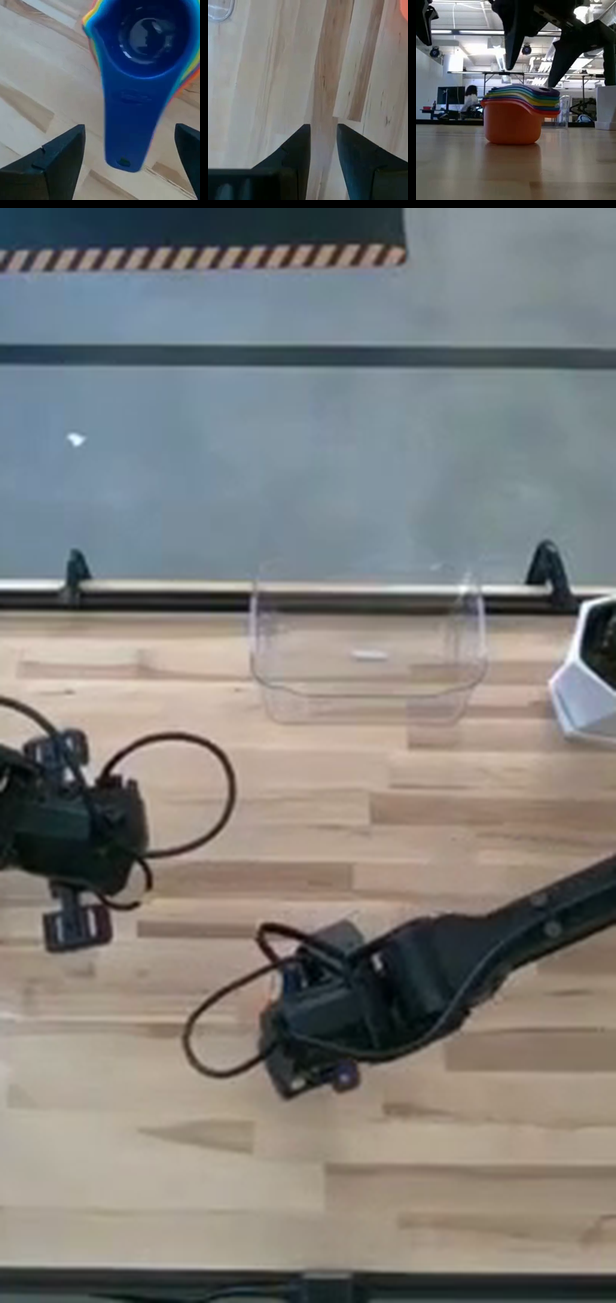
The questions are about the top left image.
Q1. What's the approach-axis offset to the blue handle at (x=131, y=127) from the fingertips in centimeters?
A1. 1.2 cm

